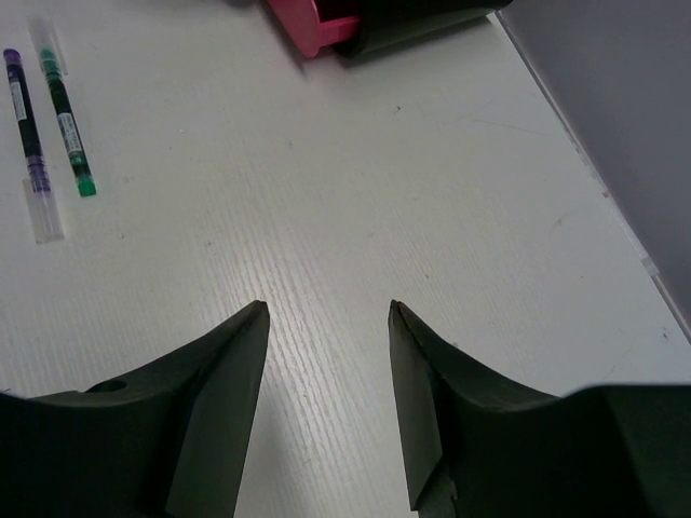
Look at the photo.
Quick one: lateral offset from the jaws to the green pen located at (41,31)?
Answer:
21.4 centimeters to the left
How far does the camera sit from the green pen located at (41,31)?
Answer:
30.0 centimeters
